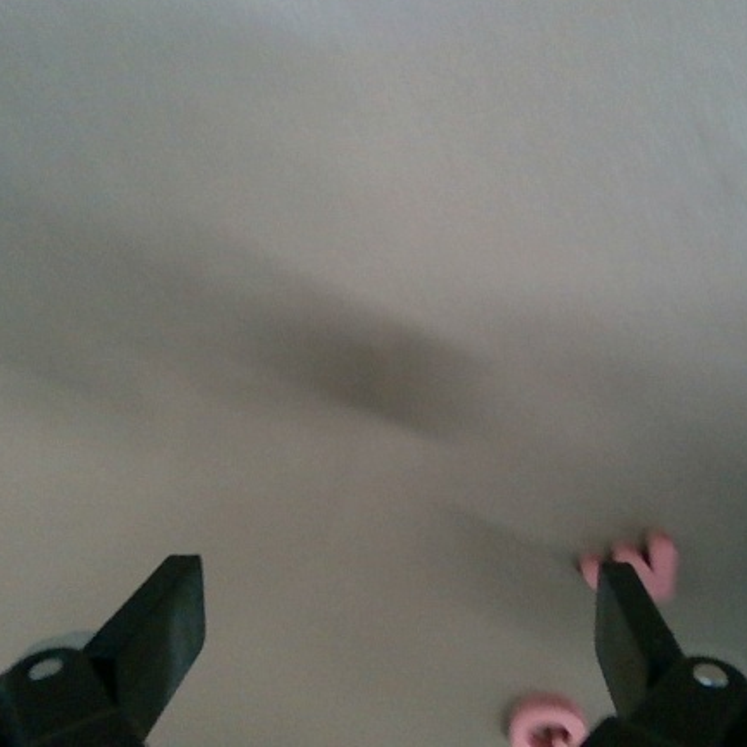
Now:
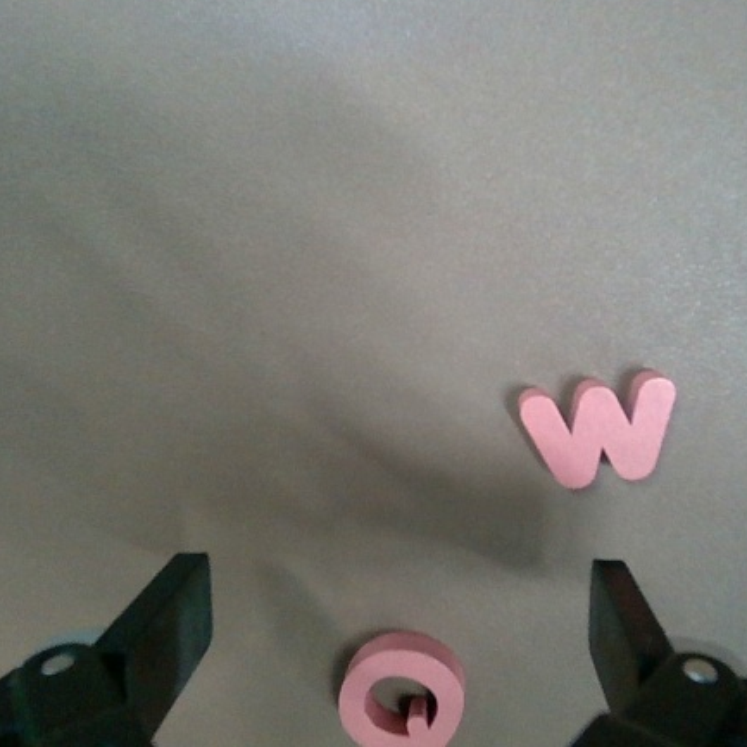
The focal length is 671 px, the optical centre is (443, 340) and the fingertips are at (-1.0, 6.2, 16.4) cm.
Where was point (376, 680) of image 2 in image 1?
[531, 723]
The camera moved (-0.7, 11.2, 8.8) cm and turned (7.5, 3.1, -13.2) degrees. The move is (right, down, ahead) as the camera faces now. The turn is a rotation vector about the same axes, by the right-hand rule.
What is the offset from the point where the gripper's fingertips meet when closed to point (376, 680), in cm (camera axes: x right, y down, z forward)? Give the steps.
In image 1: (531, 723)
Lens distortion: small
Corrected for the turn = (531, 723) rotated by (-7.5, -3.1, 13.2) degrees = (393, 855)
Disparity in y = 855 - 680 = 175 px
Pixels from centre = 855 - 340 = 515 px
Depth = (focal length * move down - pixels from centre * move ahead) / disparity = (671 * 11.2 - 515 * 8.8) / 175 = (7515.2 - 4532) / 175 = 2983.2 / 175 = 17.0 cm
Right of the camera = (x - centre x) * depth / focal length = (376 - 443) * 17.0 / 671 = -1.7 cm
Down from the camera = (y - centre y) * depth / focal length = (680 - 340) * 17.0 / 671 = 8.6 cm
Offset = (right, down, depth) - fingertips = (-1.7, 8.6, 17.0) - (-1.0, 6.2, 16.4) = (-0.7, 2.4, 0.6) cm
Between the fingers? no
